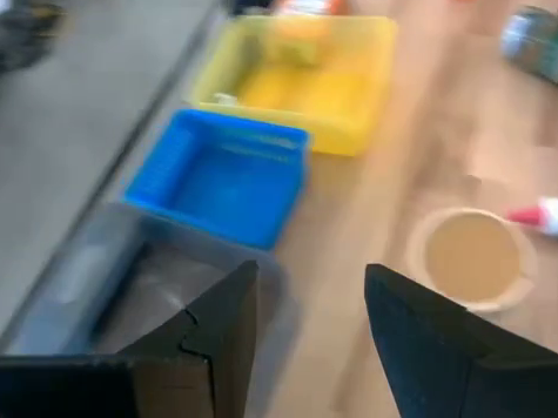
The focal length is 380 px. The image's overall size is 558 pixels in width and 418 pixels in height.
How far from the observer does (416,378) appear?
76 millimetres

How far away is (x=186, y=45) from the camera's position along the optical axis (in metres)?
1.920

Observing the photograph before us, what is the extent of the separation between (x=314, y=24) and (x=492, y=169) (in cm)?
22.4

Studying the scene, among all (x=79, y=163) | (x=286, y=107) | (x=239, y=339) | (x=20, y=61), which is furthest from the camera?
(x=20, y=61)

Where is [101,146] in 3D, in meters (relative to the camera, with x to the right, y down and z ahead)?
(-0.824, -0.292, 1.760)

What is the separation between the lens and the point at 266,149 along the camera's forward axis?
37.9 cm

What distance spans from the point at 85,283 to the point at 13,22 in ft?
9.594

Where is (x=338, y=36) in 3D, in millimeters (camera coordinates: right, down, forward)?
(62, -178, 393)

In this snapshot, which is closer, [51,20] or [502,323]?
[502,323]

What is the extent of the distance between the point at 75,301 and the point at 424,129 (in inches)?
13.76

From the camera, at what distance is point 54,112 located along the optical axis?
6.498ft

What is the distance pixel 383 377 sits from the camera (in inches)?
11.01

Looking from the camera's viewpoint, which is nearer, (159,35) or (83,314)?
(83,314)

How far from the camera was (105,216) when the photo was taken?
0.334 metres

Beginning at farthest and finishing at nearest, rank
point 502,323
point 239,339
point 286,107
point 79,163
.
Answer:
point 79,163 → point 286,107 → point 502,323 → point 239,339

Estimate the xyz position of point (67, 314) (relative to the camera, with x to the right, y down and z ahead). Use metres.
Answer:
(-0.175, 0.087, 0.312)

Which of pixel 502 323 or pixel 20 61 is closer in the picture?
pixel 502 323

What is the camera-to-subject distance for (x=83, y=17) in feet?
7.654

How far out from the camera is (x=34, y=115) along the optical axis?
2018 mm

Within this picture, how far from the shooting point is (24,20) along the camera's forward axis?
2425mm

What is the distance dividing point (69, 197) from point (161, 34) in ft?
3.276

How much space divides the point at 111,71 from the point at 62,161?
0.565 metres

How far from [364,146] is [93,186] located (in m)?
1.569
